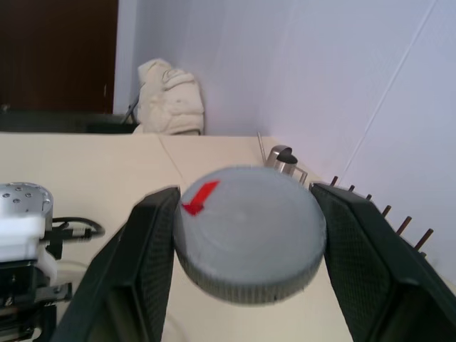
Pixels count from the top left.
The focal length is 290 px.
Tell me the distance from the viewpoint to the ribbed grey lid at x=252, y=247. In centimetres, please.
around 7.9 cm
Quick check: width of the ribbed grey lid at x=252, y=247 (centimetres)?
around 4.5 cm
